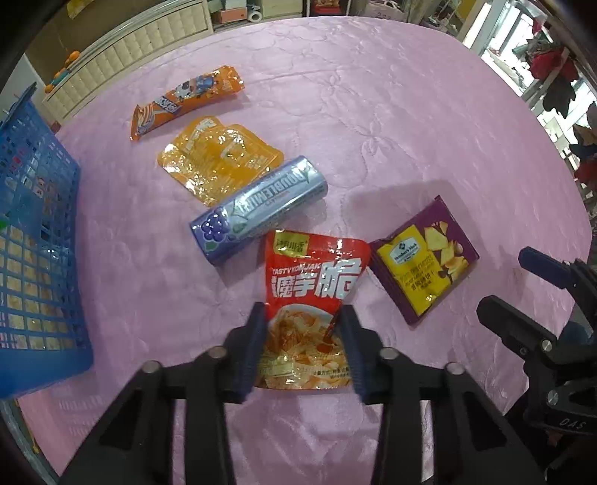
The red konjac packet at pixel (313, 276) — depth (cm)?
approx. 11.1cm

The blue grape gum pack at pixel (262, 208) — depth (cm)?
approx. 11.4cm

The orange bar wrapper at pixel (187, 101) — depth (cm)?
approx. 13.5cm

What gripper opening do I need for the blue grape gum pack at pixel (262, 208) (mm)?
approx. 28mm

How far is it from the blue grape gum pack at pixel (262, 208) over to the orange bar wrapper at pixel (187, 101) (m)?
approx. 0.122m

